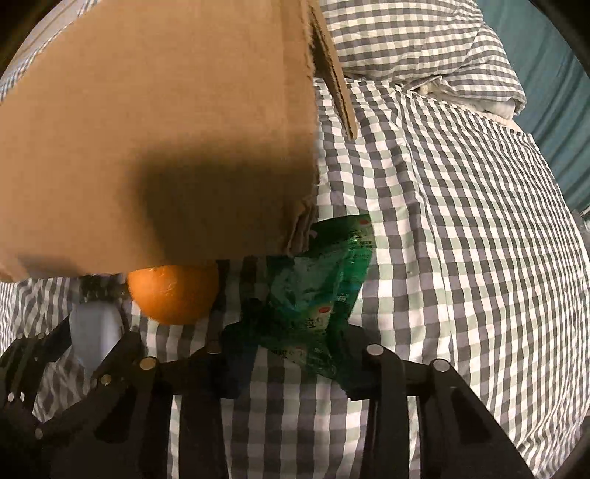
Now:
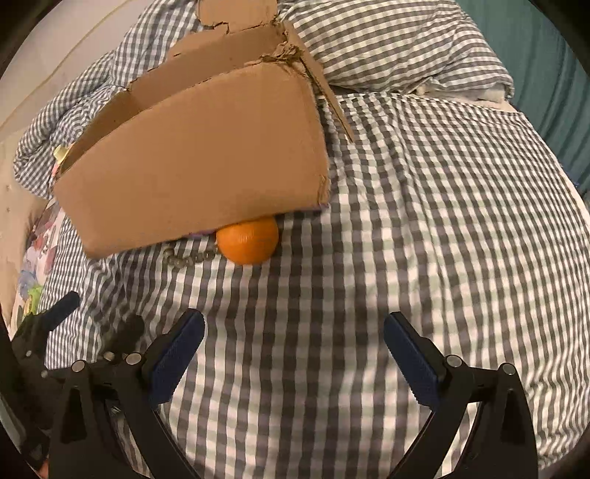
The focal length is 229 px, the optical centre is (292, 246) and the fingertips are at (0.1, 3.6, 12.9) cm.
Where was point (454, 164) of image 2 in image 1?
[468, 186]
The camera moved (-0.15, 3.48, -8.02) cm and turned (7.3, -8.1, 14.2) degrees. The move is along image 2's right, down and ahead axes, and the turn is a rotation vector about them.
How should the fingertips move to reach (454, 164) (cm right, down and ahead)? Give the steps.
Match in image 1: (468, 186)
Lens distortion: too large to triangulate
Depth by eye ≈ 19.9 cm
Right of the camera ≈ 18.4 cm
Down from the camera ≈ -9.3 cm
From the fingertips = (right, down, depth) - fingertips = (18.4, -9.3, 19.9) - (0.1, 3.6, 12.9) = (18.3, -12.9, 7.0) cm
Between the fingers? no
